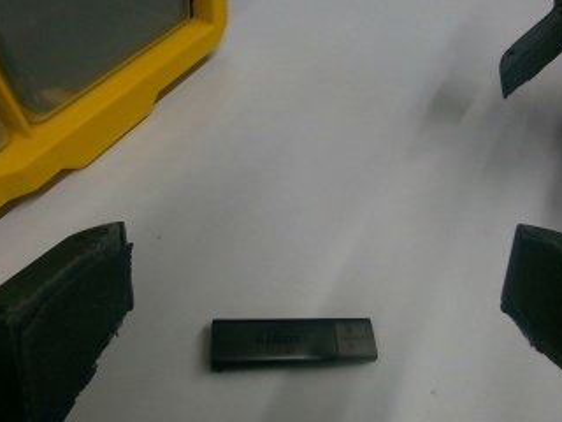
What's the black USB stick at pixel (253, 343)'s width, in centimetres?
1.6 cm
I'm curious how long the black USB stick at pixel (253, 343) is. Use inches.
2.4 in
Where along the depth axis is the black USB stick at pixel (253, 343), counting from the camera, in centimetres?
13.9 cm
